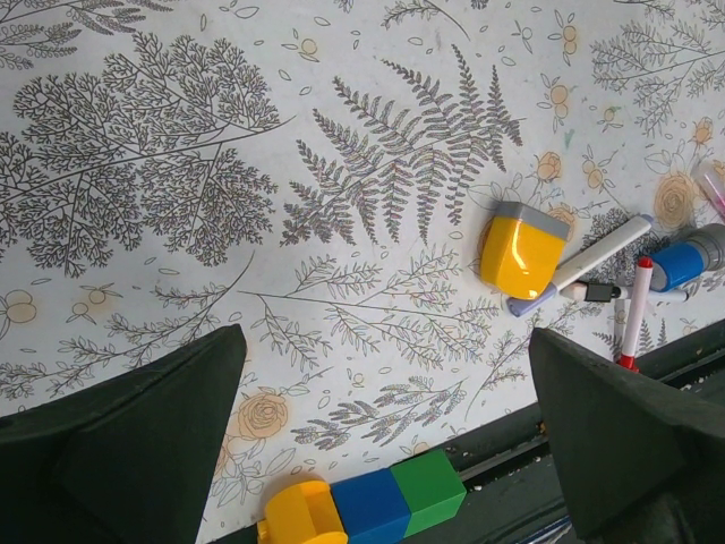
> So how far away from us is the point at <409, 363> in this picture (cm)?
29 centimeters
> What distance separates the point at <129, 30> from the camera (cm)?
22 centimeters
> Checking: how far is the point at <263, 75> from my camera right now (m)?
0.24 meters
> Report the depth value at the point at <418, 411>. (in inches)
12 inches
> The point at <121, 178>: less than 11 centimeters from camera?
no
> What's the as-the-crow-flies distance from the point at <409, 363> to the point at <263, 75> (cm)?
18 centimeters
